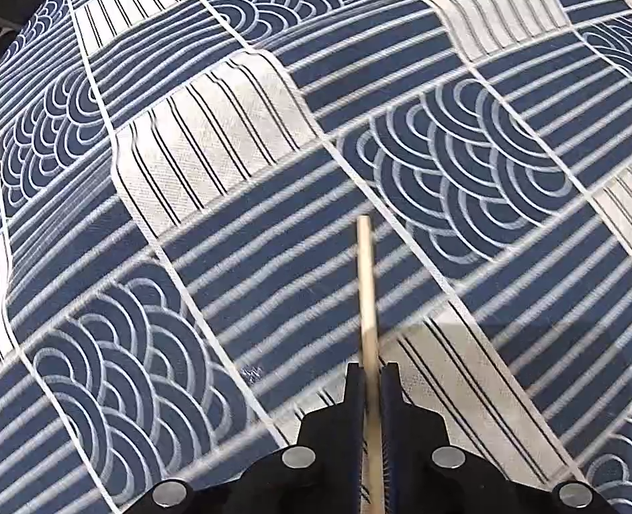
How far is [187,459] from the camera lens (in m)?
0.121

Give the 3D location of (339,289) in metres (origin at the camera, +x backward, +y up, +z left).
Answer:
(-0.135, -0.011, -0.008)

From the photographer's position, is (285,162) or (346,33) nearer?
(285,162)

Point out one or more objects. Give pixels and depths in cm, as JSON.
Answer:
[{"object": "chopstick", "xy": [368, 295], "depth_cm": 13.3}]

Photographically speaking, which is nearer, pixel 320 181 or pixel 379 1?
pixel 320 181

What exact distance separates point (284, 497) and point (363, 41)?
0.180 m

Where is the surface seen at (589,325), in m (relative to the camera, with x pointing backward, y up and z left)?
(-0.121, -0.024, -0.095)

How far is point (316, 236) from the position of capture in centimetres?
14.2

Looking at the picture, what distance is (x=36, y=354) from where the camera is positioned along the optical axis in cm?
14.0

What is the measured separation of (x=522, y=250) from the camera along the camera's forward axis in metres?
0.133

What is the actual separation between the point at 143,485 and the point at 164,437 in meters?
0.021

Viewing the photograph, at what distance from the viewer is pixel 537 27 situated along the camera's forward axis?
17.0 cm

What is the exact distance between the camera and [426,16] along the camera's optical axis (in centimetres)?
17.6

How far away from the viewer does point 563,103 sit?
5.99 inches

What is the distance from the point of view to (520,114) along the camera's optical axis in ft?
0.497

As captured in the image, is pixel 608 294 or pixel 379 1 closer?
pixel 608 294

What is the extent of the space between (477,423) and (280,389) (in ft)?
0.209

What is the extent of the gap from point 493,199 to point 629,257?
2.41 inches
